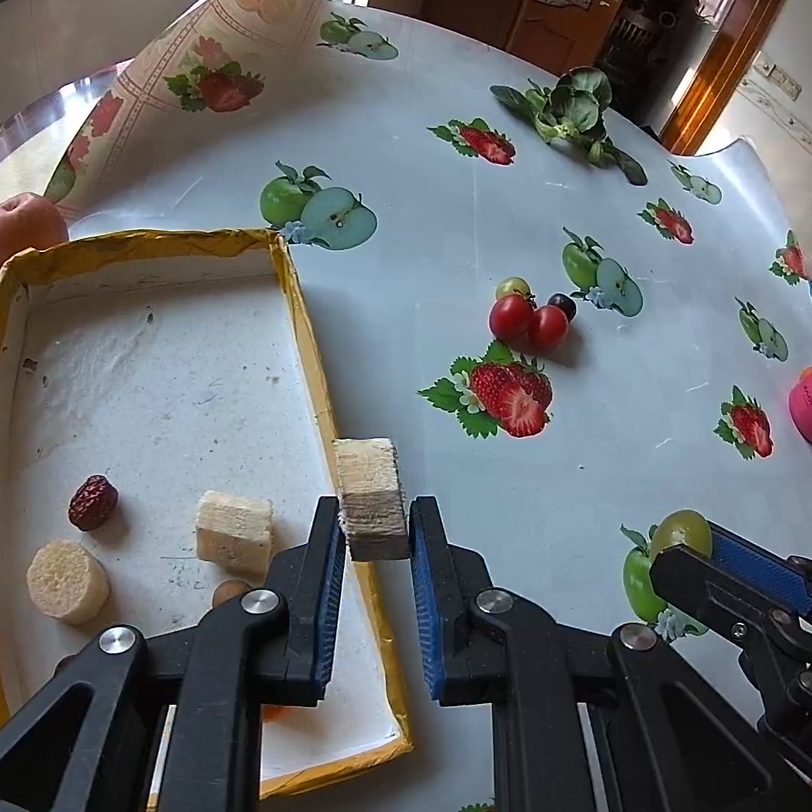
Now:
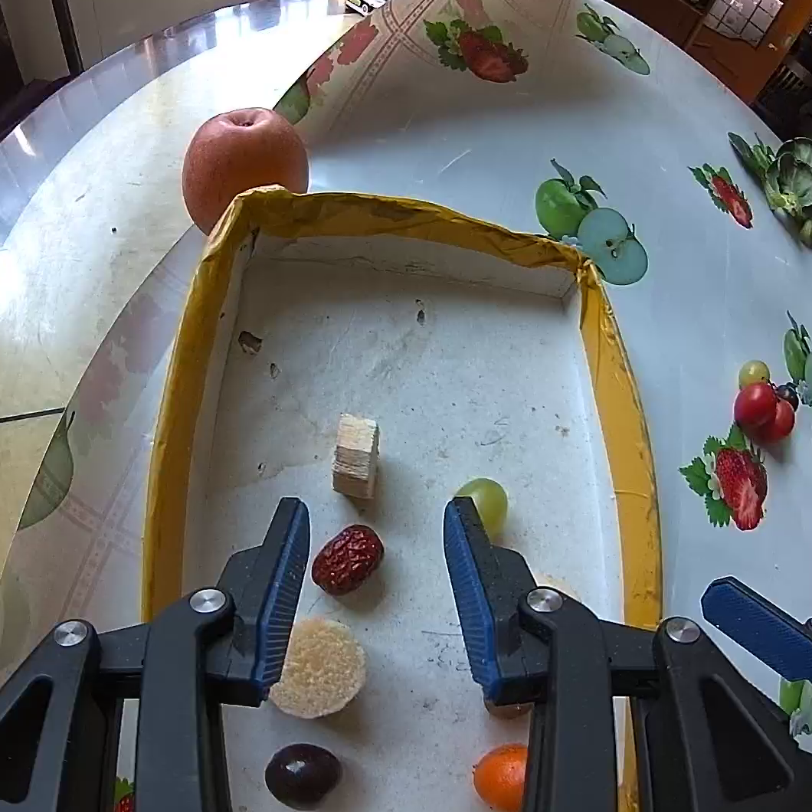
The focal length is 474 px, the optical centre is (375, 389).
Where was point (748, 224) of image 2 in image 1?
[506, 161]
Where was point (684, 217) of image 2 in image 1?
[421, 174]
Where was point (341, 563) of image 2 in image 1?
[81, 503]
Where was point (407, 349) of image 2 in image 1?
[138, 345]
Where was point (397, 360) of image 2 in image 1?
[131, 355]
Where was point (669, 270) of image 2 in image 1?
[402, 223]
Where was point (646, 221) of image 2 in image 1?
[374, 187]
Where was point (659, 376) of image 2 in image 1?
[389, 316]
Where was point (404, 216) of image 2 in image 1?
[122, 245]
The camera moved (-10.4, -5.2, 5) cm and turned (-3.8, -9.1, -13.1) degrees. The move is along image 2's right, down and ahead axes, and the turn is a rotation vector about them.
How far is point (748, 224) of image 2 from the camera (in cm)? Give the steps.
Same point in image 1: (506, 161)
Lens distortion: too large to triangulate
Estimated depth ≈ 31.4 cm
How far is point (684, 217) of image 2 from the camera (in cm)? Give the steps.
Same point in image 1: (421, 174)
Lens distortion: too large to triangulate
Estimated depth ≈ 29.6 cm
